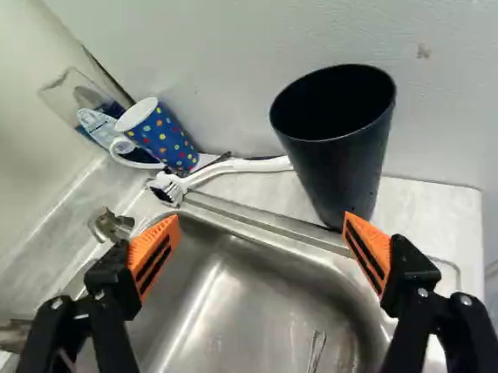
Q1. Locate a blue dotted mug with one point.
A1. [162, 137]

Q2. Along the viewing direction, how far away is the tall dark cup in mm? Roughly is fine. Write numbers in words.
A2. One hundred forty-five millimetres.

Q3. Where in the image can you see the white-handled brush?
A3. [234, 167]

